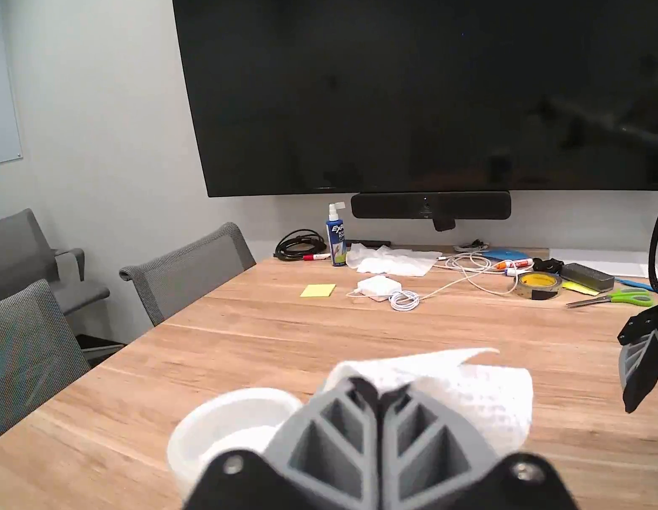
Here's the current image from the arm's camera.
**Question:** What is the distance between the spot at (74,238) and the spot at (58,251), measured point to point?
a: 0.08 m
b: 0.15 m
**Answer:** b: 0.15 m

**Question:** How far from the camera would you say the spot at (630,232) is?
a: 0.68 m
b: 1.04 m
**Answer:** b: 1.04 m

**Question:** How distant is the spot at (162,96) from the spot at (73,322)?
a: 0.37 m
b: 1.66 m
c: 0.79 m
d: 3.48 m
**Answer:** b: 1.66 m

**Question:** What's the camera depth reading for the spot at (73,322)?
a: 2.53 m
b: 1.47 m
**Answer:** a: 2.53 m

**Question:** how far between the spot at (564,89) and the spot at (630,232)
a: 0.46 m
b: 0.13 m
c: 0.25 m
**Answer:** a: 0.46 m

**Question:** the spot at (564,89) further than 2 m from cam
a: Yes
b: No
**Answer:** b: No

